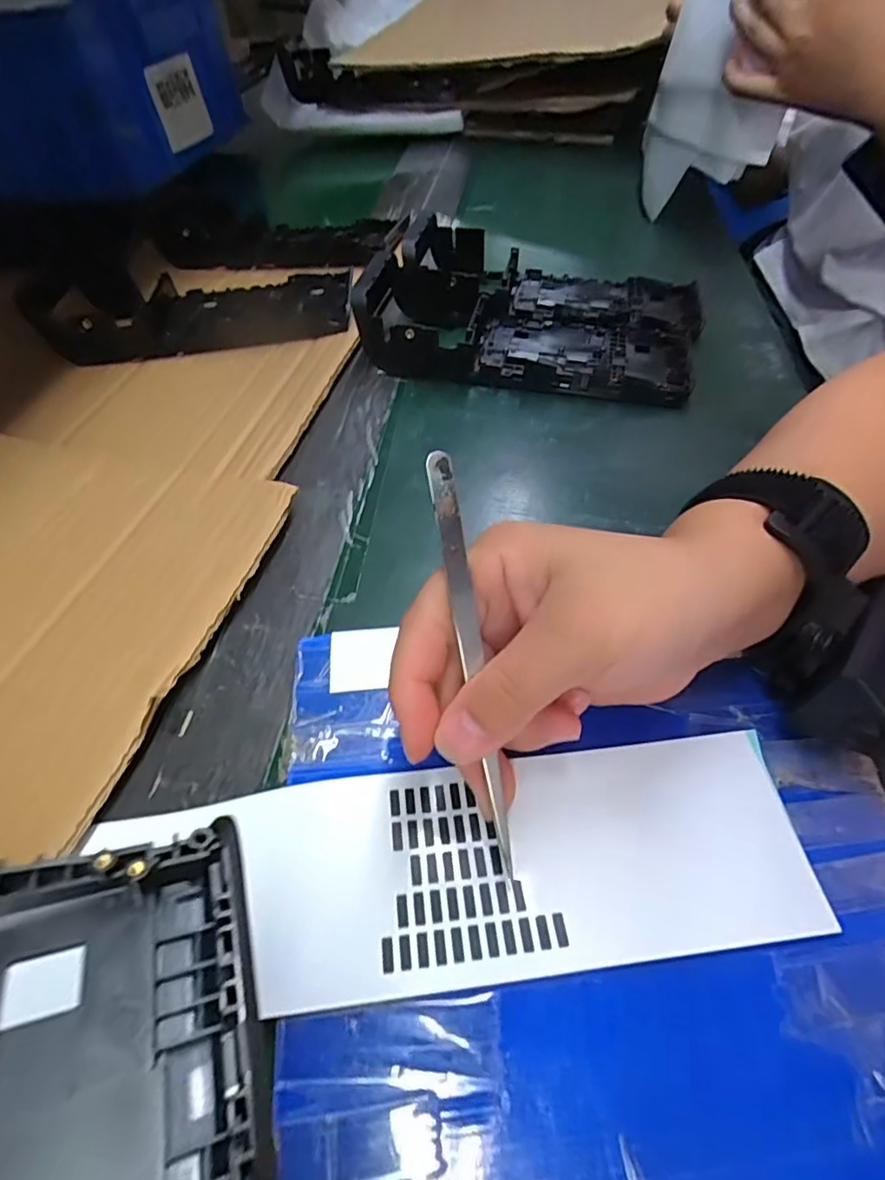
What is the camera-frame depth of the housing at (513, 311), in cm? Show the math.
Edges: (352, 288), (702, 328)
Physical size parallel to the image plane ≈ 24.3 cm
Apparent size = √((702 - 352)² + (328 - 288)²) = 352 px
Focal length ≈ 580 px
Depth = focal length · physical size / apparent size = 580 · 24.3 / 352 = 40.0 cm
